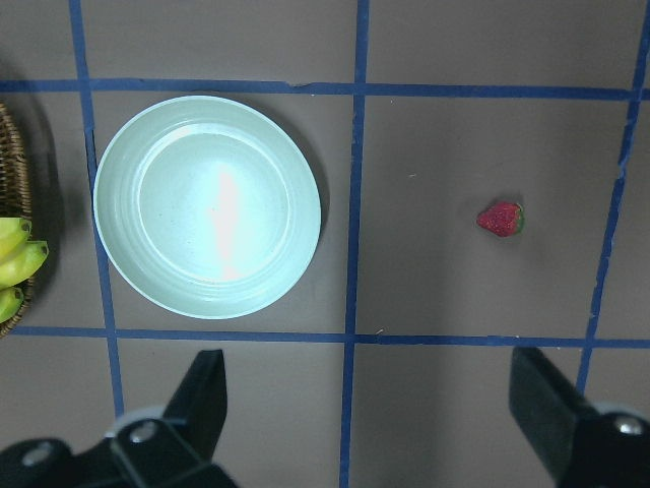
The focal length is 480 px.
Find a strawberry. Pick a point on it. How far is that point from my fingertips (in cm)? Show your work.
Where the fingertips would meet: at (367, 358), depth ≈ 15.9 cm
Strawberry: at (502, 219), depth ≈ 41.2 cm
Forward = object depth − fingertip depth = 41.2 − 15.9 = 25.3 cm
Right of the fingertips ≈ 13.5 cm
Down from the fingertips ≈ -5.9 cm
Distance = √(forward² + right² + down²) = √(25.3² + 13.5² + (-5.9)²) = 29.3 cm
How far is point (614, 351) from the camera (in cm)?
47.3
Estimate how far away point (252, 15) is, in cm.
39.3
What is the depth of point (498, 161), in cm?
42.4
